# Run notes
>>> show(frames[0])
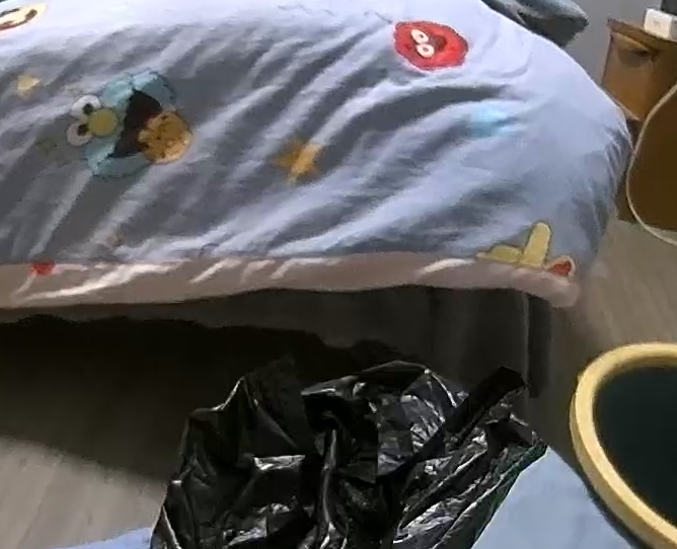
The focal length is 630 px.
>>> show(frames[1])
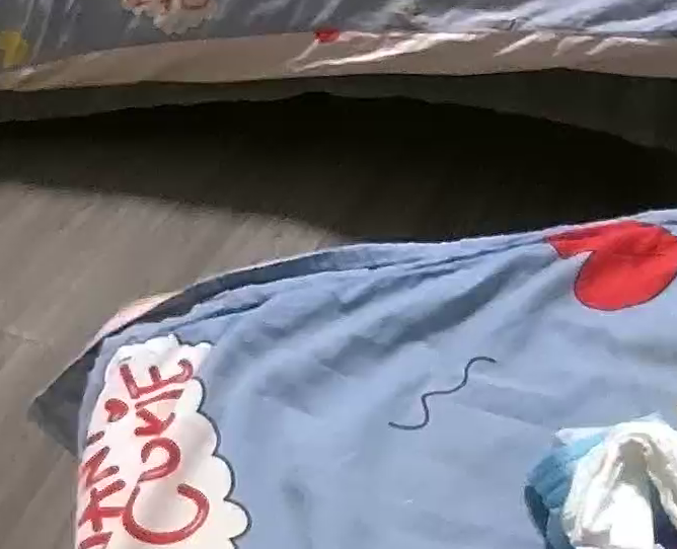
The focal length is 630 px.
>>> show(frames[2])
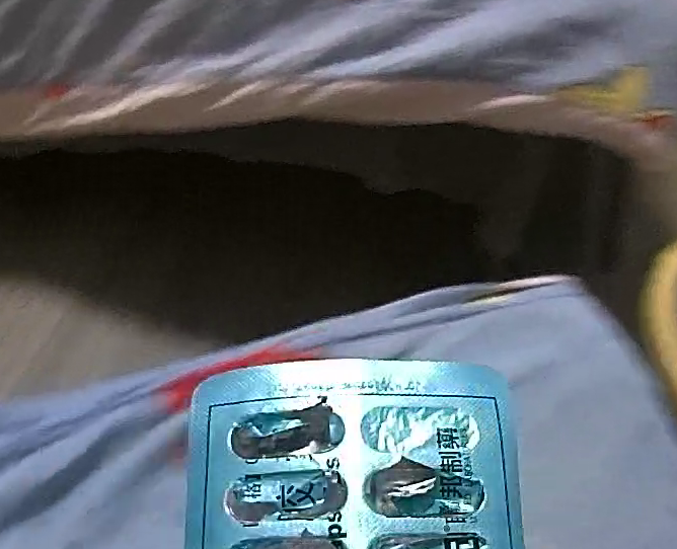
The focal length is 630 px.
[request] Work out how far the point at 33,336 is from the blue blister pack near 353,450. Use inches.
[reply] ~25.2 in
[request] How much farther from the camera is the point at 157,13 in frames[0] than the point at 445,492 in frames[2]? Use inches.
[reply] 21.4 in
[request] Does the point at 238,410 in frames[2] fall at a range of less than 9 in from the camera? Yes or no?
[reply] yes
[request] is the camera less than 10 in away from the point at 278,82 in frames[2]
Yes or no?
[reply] no
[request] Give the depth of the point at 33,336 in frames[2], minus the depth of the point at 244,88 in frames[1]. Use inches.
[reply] -6.3 in
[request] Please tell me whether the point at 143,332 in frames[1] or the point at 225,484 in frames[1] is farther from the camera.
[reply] the point at 143,332 in frames[1]
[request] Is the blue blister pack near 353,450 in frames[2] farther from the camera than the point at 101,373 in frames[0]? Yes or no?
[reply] no
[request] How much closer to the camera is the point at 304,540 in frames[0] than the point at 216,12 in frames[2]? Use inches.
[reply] 15.8 in
